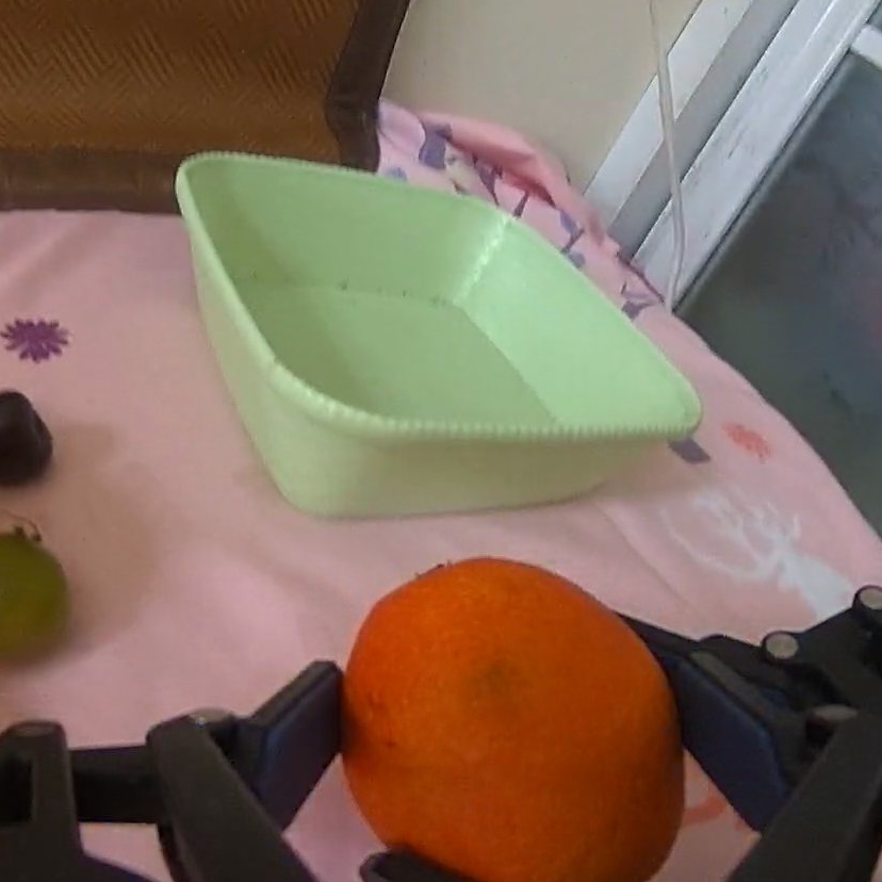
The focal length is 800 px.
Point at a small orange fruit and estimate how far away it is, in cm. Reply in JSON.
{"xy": [512, 736], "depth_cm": 11.4}
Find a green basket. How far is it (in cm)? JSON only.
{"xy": [411, 356], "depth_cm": 32.7}
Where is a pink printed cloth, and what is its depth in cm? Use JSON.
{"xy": [205, 587], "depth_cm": 19.8}
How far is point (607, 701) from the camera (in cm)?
12.1
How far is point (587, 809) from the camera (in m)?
0.112
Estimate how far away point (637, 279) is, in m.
0.561
